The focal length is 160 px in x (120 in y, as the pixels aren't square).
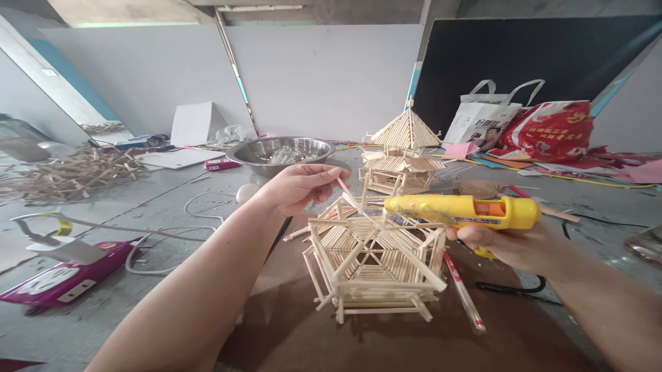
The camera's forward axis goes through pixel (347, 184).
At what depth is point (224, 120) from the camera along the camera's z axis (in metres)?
0.869

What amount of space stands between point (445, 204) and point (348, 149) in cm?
75.7

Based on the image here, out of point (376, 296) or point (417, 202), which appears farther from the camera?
point (376, 296)

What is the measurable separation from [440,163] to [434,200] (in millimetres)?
320

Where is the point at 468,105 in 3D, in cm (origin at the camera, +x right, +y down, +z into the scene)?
(51.9, -45.3, 70.6)

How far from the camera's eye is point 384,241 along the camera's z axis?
296 mm

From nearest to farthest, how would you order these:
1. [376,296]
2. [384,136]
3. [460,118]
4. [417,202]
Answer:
[417,202], [376,296], [384,136], [460,118]

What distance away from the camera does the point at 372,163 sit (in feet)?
1.366

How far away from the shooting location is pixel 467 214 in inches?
4.81

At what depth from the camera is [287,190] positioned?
176mm

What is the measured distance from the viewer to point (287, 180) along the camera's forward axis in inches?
7.02

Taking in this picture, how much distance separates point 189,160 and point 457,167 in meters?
1.044

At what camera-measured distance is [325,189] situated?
220 millimetres

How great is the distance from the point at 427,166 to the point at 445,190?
6.01 inches

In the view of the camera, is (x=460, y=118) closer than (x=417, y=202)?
No

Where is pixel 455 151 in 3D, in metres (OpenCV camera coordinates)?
(0.467, -0.195, 0.715)

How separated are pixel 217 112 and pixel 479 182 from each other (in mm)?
1226

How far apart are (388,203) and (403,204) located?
0.051 feet

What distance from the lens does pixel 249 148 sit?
0.524 metres

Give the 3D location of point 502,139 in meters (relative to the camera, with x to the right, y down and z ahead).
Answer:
(0.698, -0.270, 0.744)

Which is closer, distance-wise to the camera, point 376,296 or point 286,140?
point 376,296

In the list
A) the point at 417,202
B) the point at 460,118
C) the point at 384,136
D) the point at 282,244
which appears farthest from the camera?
the point at 460,118

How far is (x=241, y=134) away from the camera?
0.795 m
